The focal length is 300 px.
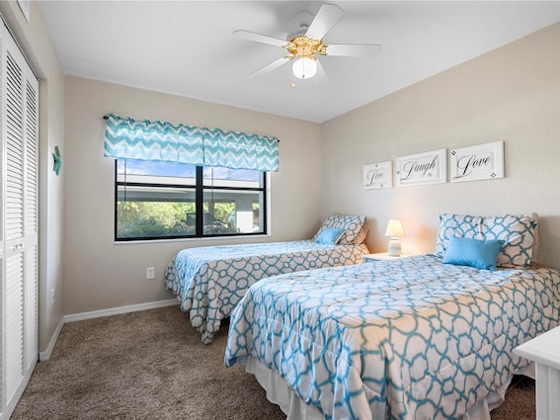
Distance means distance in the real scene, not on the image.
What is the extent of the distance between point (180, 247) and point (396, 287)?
103 inches

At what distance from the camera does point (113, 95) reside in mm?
3207

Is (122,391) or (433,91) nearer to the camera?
(122,391)

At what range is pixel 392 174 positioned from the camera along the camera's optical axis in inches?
139

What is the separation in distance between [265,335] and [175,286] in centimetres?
187

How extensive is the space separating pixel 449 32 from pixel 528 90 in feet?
2.67

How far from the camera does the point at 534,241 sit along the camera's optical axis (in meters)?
2.28

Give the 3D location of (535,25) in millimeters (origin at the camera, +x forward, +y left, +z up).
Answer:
(2275, -1967, 1418)

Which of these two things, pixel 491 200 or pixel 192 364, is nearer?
pixel 192 364

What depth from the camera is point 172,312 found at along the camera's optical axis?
3217mm

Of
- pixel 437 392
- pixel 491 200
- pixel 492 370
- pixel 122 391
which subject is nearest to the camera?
pixel 437 392

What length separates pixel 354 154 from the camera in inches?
160

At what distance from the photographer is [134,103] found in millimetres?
3316

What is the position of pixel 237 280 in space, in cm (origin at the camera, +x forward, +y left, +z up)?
(272, 39, -64)

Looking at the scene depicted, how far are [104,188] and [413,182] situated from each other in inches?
132

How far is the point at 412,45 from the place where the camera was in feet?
8.25

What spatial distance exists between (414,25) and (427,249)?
2.11 metres

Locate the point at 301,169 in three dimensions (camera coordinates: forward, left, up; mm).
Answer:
(4479, -329, 609)

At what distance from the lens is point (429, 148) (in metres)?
3.15

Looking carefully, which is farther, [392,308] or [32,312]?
[32,312]

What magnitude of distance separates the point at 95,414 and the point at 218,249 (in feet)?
5.98

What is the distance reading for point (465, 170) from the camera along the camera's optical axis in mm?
2823

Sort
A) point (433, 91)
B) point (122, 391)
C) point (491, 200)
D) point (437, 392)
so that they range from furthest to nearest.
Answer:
point (433, 91) > point (491, 200) > point (122, 391) > point (437, 392)
